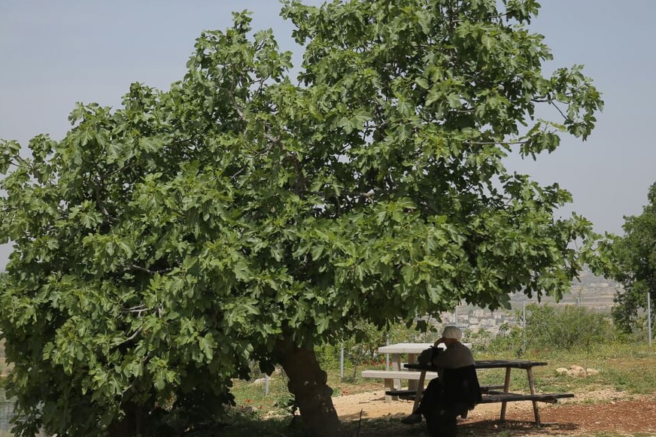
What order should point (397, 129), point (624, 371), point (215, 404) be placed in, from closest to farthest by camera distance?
point (397, 129) < point (215, 404) < point (624, 371)

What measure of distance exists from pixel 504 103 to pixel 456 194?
1.03 m

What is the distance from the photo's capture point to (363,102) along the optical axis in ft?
28.4

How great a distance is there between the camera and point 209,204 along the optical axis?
7412 mm

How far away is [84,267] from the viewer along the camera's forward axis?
8567mm

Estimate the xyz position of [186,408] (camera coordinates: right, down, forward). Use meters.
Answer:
(-1.72, 2.31, 10.23)

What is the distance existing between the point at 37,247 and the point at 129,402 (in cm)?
228

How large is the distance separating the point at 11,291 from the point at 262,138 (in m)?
2.91

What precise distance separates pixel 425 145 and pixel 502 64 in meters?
1.30

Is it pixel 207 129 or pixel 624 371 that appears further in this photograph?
pixel 624 371

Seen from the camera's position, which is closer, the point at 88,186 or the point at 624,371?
the point at 88,186

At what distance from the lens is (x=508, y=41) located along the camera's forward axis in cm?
841

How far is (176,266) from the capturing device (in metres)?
8.46

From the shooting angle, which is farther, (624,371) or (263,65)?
(624,371)

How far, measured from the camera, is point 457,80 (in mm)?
8275

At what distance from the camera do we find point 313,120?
846 centimetres

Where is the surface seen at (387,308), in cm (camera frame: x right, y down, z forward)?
(58, 88, 812)

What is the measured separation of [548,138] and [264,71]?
3035 millimetres

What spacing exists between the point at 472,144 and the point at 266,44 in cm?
250

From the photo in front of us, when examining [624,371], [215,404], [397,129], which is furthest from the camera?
[624,371]

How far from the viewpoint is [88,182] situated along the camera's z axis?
863cm

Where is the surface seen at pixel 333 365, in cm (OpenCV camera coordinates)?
(13, 339, 1937)

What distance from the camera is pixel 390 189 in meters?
8.69
